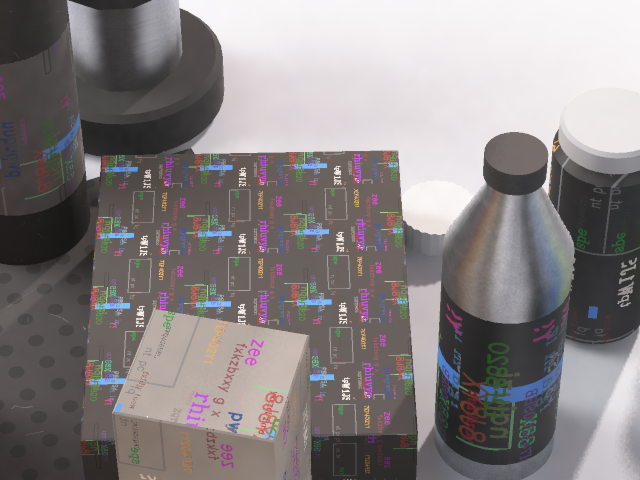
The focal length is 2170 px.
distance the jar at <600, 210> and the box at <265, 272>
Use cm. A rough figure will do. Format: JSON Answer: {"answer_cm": 18}
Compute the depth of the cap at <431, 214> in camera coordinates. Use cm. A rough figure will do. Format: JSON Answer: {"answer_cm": 125}
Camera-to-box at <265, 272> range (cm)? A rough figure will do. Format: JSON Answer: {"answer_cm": 116}
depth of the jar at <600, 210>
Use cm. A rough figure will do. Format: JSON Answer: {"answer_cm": 113}
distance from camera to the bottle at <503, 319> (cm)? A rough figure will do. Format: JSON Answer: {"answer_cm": 105}
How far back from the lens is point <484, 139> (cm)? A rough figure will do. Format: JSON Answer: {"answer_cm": 133}
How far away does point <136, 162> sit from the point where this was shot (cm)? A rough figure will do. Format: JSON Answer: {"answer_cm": 122}
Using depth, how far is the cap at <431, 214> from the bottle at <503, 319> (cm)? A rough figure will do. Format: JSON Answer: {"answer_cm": 21}
